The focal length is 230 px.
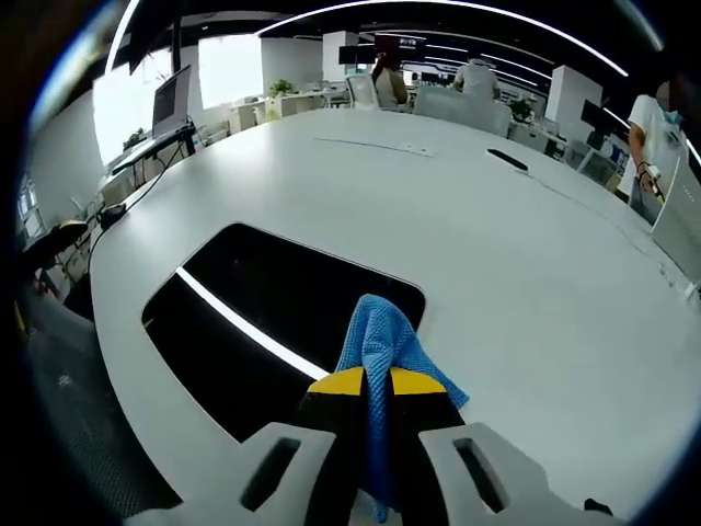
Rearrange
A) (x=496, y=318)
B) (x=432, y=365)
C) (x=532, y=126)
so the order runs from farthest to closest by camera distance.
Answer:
(x=532, y=126) → (x=496, y=318) → (x=432, y=365)

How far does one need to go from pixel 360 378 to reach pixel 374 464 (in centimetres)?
4.0

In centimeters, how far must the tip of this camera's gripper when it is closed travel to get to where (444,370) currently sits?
4.3

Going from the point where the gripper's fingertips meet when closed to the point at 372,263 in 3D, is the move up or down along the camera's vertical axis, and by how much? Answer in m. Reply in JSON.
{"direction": "up", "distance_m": 0.057}

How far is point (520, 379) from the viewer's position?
0.390 feet

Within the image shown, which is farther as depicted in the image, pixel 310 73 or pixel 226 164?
pixel 310 73

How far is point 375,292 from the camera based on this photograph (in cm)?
17.0

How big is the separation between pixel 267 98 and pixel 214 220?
457.3cm

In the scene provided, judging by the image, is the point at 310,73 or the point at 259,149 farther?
the point at 310,73

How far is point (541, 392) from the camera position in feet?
0.355

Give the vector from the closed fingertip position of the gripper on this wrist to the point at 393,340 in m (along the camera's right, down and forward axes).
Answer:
(0.005, -0.016, -0.011)

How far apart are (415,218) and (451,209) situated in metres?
0.057

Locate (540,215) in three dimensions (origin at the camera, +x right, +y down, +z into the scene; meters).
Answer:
(0.279, -0.079, 0.277)

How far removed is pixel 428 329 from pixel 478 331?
1.53 inches

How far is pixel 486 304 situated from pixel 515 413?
9.1 cm

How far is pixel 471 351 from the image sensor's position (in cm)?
13.9

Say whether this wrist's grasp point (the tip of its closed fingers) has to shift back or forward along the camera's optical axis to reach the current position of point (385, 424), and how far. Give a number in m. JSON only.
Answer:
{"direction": "back", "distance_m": 0.049}

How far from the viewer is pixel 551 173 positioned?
46.4 centimetres

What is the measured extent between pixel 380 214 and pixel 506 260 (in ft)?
0.477

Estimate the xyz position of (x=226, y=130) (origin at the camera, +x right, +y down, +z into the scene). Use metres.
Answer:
(-2.821, -2.795, 3.580)

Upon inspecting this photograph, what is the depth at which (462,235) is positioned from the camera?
0.229m

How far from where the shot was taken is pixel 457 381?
0.406 feet

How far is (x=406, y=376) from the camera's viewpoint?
0.313 ft

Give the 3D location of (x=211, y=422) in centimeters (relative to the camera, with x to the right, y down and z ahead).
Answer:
(-9.6, 10.0, 9.8)

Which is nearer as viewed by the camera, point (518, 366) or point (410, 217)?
point (518, 366)

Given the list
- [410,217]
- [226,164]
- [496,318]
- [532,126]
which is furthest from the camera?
[532,126]

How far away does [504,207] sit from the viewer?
280 millimetres
